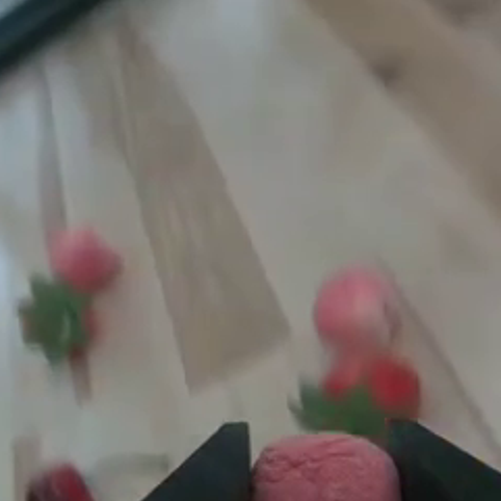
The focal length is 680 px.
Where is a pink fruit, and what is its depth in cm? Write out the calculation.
Pixel: (82, 256)
Opposite edges: (57, 234), (107, 284)
Size in the image = sqrt((107 - 57)**2 + (284 - 234)**2) = 71 px
Real size ~ 3.3 cm
Distance = focal length * real size / size in the image = 680 * 3.3 / 71 = 31.6 cm
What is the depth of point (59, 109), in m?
0.470
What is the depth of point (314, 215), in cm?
29.2
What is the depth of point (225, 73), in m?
0.393
